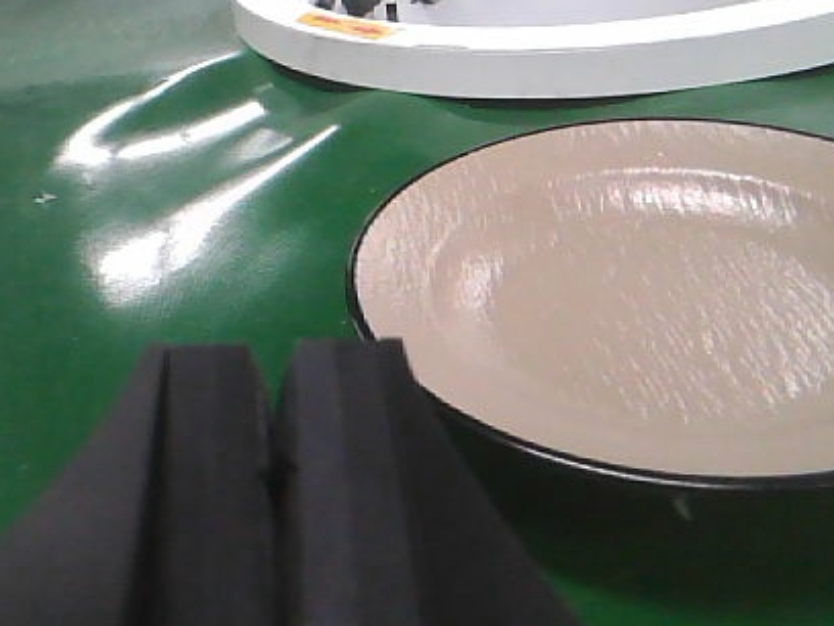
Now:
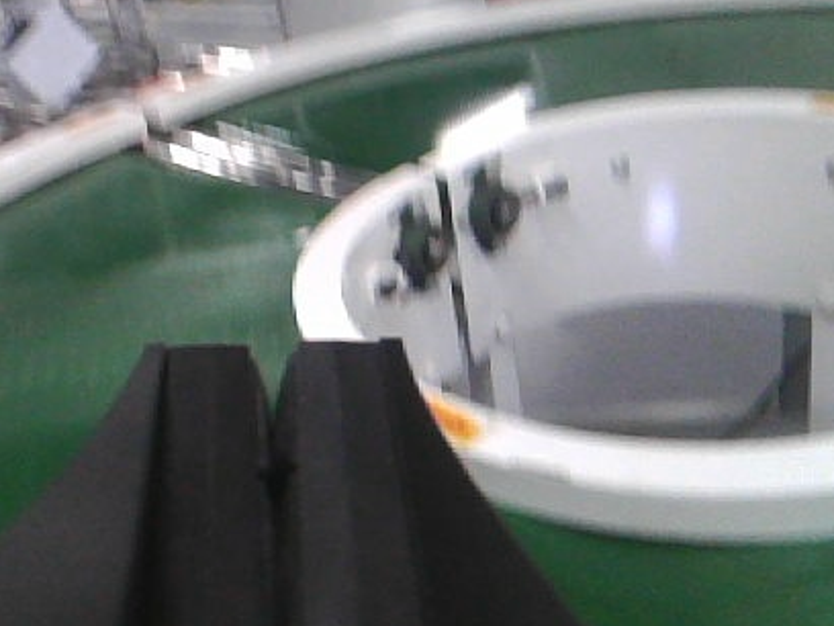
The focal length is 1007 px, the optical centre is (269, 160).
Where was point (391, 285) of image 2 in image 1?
[328, 1]
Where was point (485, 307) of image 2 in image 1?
hidden
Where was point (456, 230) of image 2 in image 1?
out of view
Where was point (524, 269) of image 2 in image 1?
[461, 17]
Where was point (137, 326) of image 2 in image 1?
[79, 28]
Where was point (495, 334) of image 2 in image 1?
hidden
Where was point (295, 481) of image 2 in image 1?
on the gripper
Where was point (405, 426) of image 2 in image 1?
on the gripper
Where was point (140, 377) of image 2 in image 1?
on the gripper
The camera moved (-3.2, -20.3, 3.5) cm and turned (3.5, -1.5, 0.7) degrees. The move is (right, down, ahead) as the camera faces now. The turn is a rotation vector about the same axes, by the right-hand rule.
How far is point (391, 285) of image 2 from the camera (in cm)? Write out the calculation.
Match in image 1: (328, 1)
Lens distortion: small
Corrected for the turn = (328, 1) rotated by (-3.5, 1.5, -0.7) degrees = (352, 62)
Parallax in y = 62 − 285 = -223 px
Pixels from centre = 62 − 160 = -98 px
Depth = (focal length × move down − pixels from centre × move ahead) / parallax = (1007 × (-20.3) − (-98) × 3.5) / (-223) = (-20442.1 − (-343)) / (-223) = -20099.1 / (-223) = 90.1 cm
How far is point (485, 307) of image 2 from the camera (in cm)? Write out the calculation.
Match in image 1: hidden, so can't triangulate
Depth by eye ≈ 103.8 cm
